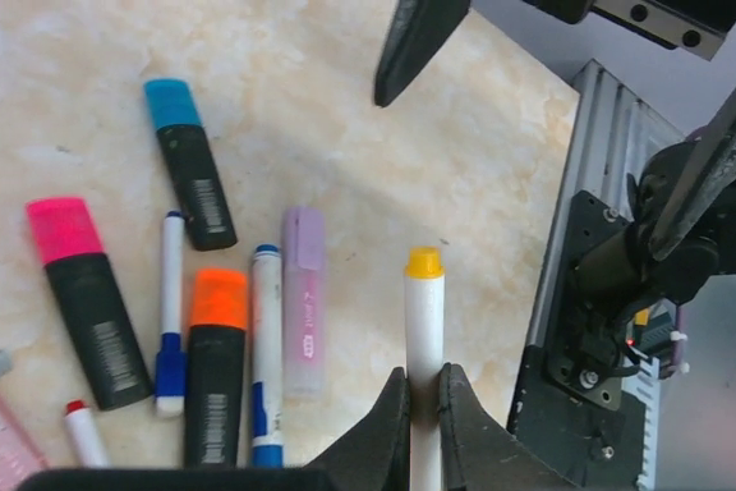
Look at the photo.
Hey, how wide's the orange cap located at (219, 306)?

Something like 2.6 cm.

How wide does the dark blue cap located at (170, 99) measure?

2.5 cm wide.

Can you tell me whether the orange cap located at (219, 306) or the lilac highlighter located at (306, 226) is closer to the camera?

The orange cap is nearer the lens.

